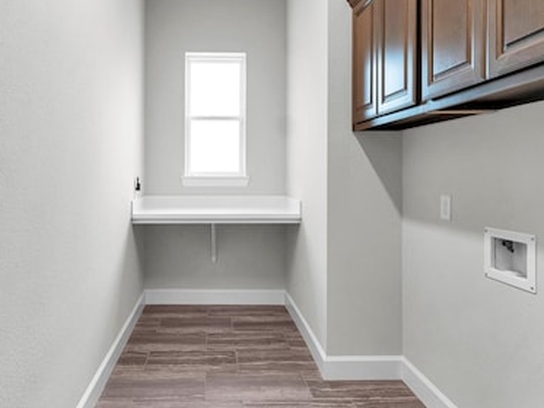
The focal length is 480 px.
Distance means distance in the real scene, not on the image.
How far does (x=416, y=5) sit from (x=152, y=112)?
2783 millimetres

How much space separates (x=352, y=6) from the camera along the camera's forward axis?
267 centimetres

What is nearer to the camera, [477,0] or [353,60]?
[477,0]

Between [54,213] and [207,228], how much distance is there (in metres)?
2.50

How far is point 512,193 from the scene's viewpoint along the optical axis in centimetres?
183

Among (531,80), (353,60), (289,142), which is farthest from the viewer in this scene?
(289,142)

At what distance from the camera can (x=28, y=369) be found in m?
1.53

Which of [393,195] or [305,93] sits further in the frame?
[305,93]

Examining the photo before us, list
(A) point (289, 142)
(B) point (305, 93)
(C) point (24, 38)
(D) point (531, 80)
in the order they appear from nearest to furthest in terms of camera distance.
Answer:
(D) point (531, 80), (C) point (24, 38), (B) point (305, 93), (A) point (289, 142)

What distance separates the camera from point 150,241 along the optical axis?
422 cm

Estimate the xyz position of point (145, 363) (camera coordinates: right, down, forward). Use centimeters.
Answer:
(-78, 98, 296)

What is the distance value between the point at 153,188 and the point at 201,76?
1101 millimetres

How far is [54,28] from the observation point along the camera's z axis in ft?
5.74

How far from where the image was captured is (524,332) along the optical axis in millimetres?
1778

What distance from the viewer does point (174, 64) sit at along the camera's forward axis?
4.19 m

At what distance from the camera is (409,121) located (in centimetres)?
231

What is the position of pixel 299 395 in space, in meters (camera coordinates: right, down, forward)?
(0.14, 1.00, 2.60)

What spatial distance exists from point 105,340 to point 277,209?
6.04 ft

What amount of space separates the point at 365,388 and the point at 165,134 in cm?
265

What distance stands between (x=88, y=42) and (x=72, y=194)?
30.2 inches

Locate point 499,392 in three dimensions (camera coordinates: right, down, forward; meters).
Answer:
(0.85, 0.71, 1.93)

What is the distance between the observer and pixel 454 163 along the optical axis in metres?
2.22

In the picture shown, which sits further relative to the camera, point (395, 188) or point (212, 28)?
point (212, 28)
